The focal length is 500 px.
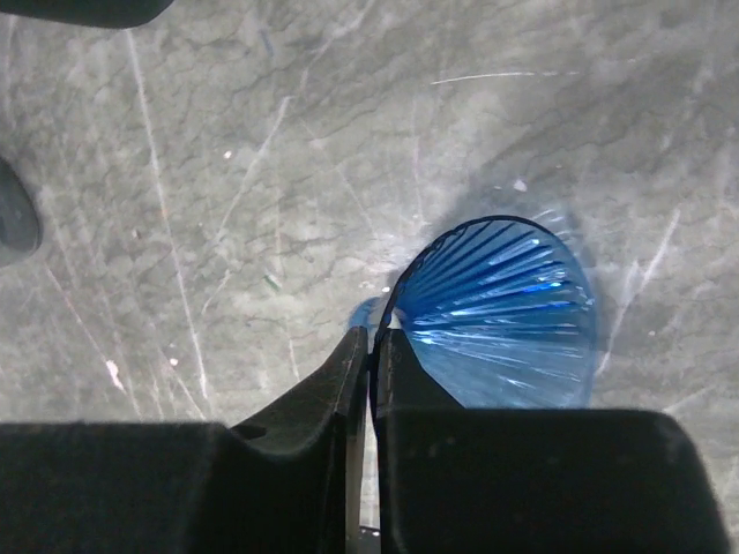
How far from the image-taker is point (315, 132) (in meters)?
0.21

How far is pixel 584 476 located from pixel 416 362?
0.08 meters

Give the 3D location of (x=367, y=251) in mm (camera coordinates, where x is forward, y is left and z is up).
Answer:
(223, 0, 12)

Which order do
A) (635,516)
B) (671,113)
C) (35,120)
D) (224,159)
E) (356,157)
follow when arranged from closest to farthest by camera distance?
(635,516), (671,113), (356,157), (224,159), (35,120)

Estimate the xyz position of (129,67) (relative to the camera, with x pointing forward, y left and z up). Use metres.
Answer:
(0.238, 0.111, 0.098)

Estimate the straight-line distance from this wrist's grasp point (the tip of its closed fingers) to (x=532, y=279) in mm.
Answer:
71

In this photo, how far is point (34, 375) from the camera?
0.47 metres

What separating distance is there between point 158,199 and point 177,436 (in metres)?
0.26

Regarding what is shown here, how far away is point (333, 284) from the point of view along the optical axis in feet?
0.80

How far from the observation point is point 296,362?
0.28 meters

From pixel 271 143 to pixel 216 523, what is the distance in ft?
0.66

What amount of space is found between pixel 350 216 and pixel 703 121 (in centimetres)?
13.3

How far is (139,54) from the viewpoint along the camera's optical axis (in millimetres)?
232

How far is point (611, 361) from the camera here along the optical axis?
7.56 inches

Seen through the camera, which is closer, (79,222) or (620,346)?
(620,346)

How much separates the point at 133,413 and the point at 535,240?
0.36 m

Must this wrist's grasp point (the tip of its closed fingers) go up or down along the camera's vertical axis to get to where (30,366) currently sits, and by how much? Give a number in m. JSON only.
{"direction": "down", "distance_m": 0.063}

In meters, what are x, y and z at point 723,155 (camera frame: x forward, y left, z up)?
(0.143, -0.106, 0.037)

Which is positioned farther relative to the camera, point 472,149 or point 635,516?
point 472,149

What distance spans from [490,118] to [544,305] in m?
0.07

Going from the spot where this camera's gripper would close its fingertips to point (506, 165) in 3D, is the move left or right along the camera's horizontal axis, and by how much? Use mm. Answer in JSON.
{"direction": "right", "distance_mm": 46}

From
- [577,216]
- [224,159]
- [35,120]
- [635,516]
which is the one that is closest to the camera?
[635,516]

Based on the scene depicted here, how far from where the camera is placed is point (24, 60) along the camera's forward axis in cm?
27.1

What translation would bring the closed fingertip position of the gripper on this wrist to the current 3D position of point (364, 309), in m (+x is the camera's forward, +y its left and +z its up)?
(0.091, 0.005, 0.002)

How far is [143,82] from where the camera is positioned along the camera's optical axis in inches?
9.39

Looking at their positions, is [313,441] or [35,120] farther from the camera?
[35,120]

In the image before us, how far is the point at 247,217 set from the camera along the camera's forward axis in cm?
24.8
